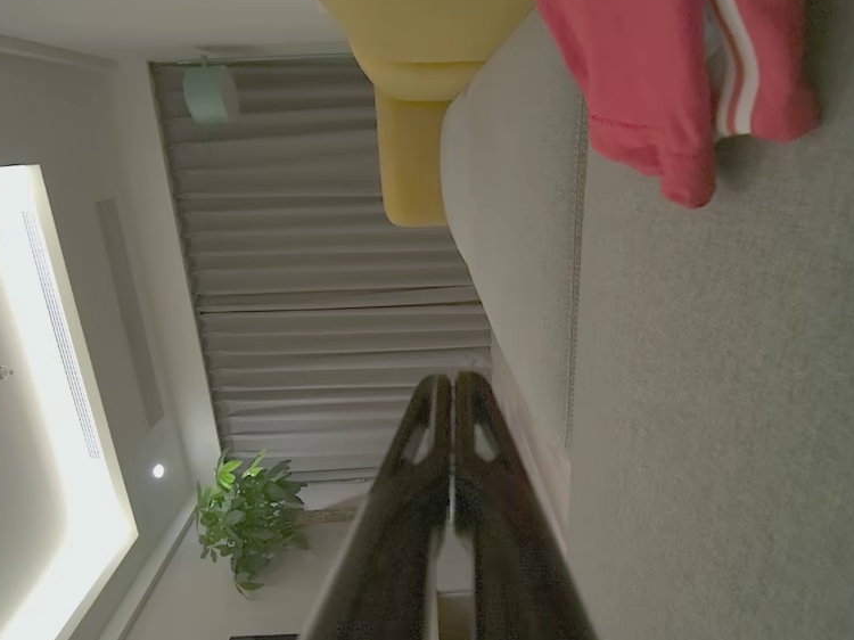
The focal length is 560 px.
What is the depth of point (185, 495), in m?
4.18
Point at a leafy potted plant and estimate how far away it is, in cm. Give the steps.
Pixel: (251, 505)
Opposite edges: (197, 529), (297, 519)
Span in pixels = √((297 − 197)² + (529 − 519)²) = 100 px
Physical span ≈ 60.4 cm
Depth = focal length × physical span / span in pixels = 560 × 60.4 / 100 = 338.2 cm
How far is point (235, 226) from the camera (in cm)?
367.2
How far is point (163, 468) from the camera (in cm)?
389.3
